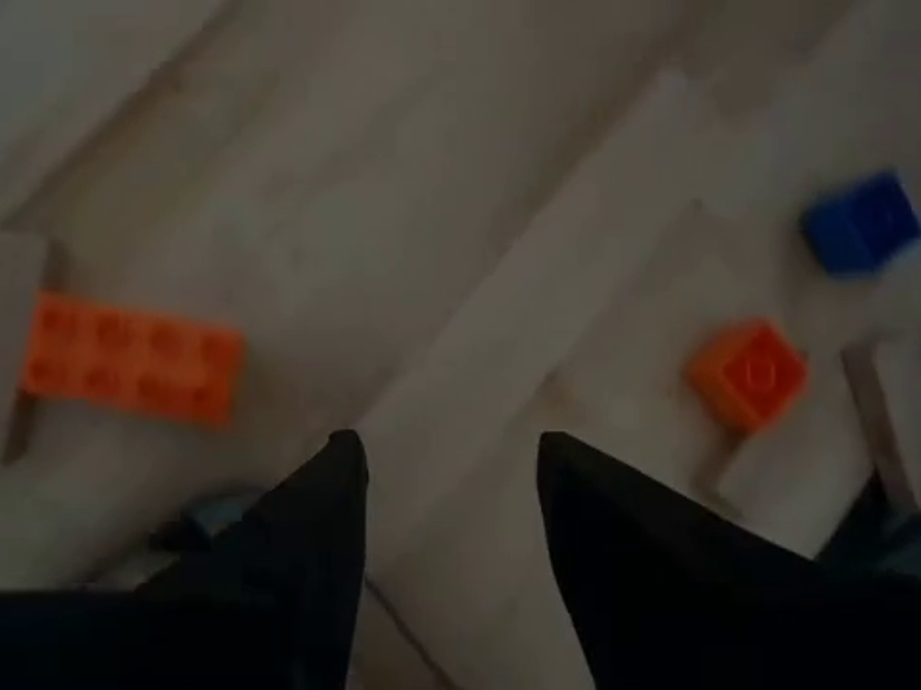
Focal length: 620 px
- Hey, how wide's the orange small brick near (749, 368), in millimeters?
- Close to 40 millimeters.
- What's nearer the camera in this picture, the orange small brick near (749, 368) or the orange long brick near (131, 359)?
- The orange long brick sits closer.
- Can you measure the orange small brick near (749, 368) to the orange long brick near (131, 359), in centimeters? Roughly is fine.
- It's about 23 centimeters.
